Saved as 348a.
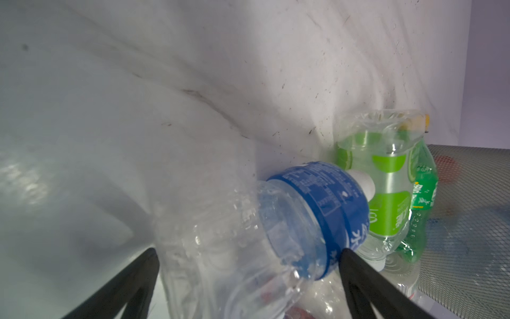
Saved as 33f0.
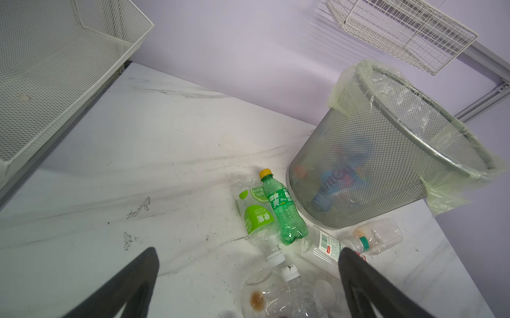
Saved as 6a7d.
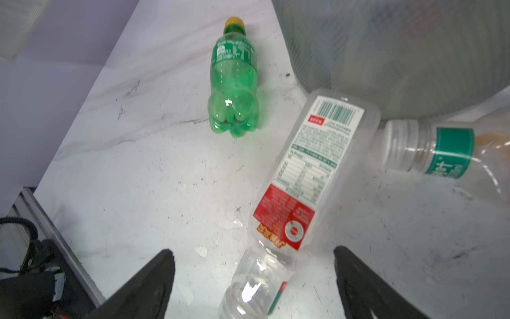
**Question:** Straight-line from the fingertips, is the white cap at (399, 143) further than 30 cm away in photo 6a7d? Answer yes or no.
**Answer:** No.

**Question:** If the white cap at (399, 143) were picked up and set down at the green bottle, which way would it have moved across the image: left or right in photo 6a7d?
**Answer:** Left.

